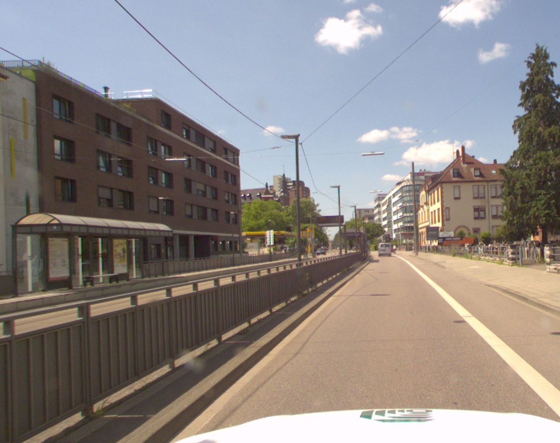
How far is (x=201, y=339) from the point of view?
628 cm

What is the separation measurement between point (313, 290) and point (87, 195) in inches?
1174

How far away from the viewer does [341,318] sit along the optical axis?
8.88 meters

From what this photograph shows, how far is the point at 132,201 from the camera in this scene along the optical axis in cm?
4521

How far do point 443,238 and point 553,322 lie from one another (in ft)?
176

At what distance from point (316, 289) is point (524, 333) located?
26.2 ft

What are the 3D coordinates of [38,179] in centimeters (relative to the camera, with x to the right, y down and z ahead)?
(-1546, -269, 3507)

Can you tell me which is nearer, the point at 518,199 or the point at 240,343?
the point at 240,343

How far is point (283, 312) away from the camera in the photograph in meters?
9.44

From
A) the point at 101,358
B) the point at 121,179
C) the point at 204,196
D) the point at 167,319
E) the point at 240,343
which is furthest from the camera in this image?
the point at 204,196

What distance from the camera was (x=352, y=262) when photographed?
2944 centimetres

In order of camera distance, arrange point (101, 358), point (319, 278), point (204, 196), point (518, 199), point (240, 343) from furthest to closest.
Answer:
point (204, 196)
point (518, 199)
point (319, 278)
point (240, 343)
point (101, 358)

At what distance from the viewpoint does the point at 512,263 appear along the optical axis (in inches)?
845

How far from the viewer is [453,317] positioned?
838 cm

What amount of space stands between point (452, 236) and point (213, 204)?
106ft

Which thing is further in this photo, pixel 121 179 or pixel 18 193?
pixel 121 179

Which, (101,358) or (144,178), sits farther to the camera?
(144,178)

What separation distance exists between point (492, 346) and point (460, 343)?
48 cm

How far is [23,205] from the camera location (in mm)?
33875

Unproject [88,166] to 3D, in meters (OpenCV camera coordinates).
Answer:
(-14.09, -4.09, 39.63)

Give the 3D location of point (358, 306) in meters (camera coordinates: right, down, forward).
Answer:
(1.93, 2.04, 10.59)

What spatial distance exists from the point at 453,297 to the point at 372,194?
4687 cm

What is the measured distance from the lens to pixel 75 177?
1503 inches
